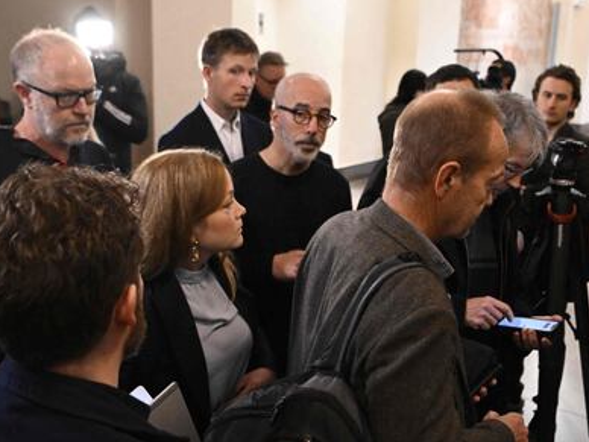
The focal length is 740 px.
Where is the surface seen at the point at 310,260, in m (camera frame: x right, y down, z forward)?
(0.04, 0.09, 1.70)

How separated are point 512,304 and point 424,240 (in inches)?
53.8

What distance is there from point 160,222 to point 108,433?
945 mm

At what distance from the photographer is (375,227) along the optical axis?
148cm

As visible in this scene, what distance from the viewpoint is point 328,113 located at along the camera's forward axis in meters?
2.73

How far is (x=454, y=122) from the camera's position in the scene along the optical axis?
1.43m

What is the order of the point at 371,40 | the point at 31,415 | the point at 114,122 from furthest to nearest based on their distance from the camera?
the point at 371,40 > the point at 114,122 > the point at 31,415

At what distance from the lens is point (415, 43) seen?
32.3 ft

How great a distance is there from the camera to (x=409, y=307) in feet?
4.23

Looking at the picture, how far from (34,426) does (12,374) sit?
0.09 meters

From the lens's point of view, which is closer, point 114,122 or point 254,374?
point 254,374

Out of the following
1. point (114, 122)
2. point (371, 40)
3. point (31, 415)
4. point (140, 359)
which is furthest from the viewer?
point (371, 40)

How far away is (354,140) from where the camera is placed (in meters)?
9.66

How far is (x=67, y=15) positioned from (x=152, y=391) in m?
4.13

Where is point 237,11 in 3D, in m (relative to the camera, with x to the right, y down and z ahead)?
(-0.54, -2.05, 7.46)

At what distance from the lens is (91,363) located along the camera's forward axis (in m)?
1.05

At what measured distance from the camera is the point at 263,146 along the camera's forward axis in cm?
361

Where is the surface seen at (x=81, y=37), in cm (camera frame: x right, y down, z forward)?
(-137, -119, 508)

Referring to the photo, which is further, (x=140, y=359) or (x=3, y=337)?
(x=140, y=359)

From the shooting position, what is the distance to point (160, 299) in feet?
6.09

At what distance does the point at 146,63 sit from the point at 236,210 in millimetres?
3230

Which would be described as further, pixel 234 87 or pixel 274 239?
pixel 234 87

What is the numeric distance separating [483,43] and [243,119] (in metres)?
10.2
